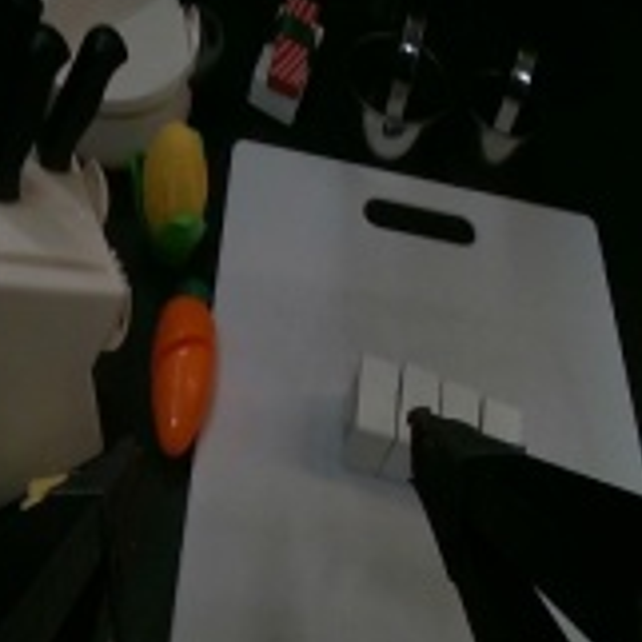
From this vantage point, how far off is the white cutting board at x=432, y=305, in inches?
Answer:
Maybe 16.4 in.
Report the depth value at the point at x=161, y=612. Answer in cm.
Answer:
It's about 29.7 cm away.
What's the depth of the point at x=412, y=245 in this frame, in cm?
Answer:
It's roughly 43.7 cm from the lens.
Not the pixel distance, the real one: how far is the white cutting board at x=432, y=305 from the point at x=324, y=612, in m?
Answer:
Looks like 0.172 m.
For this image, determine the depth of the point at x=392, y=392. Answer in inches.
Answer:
Around 12.9 in.
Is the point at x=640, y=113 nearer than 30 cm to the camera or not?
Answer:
No.
